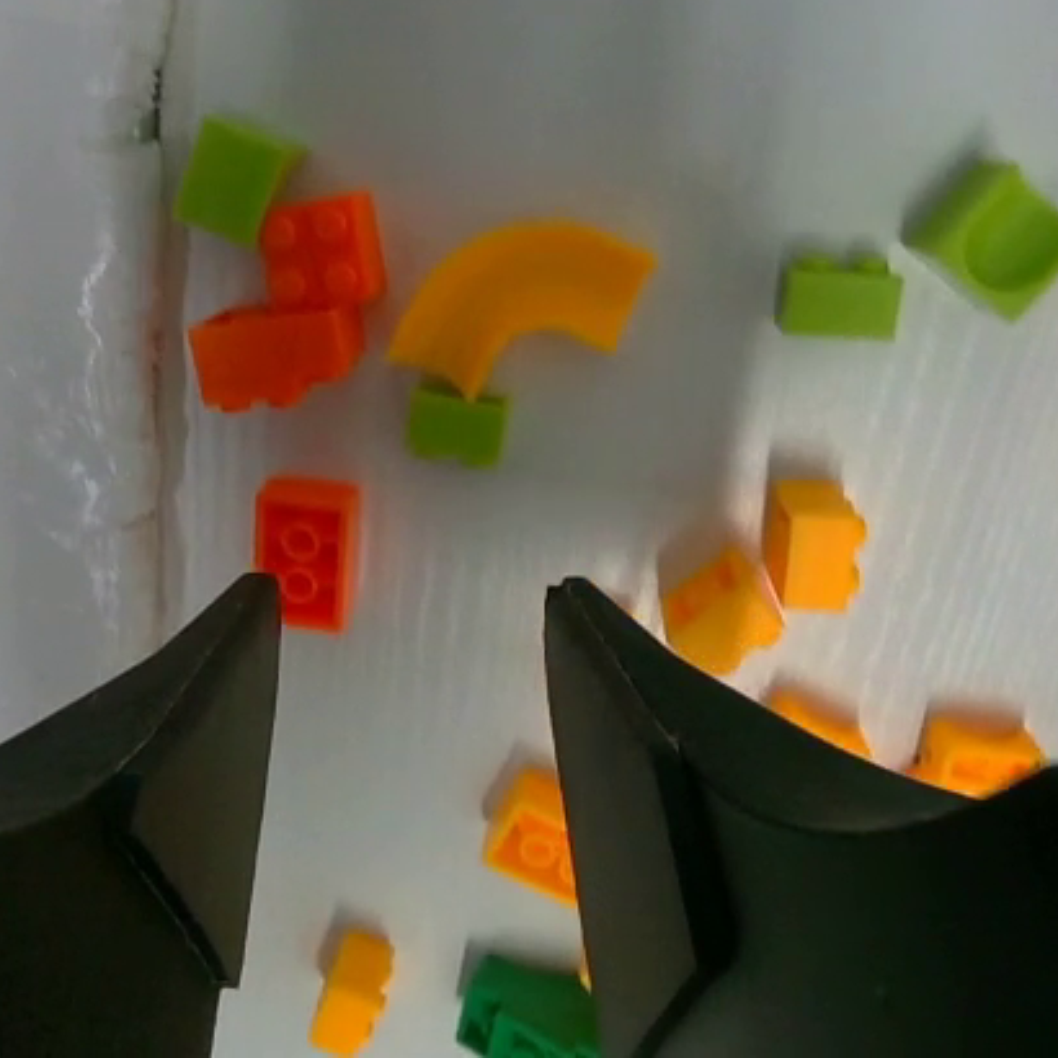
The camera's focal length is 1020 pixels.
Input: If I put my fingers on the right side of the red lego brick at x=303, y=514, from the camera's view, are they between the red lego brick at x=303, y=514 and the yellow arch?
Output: yes
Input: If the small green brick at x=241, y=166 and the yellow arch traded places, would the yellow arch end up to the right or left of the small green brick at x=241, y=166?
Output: left
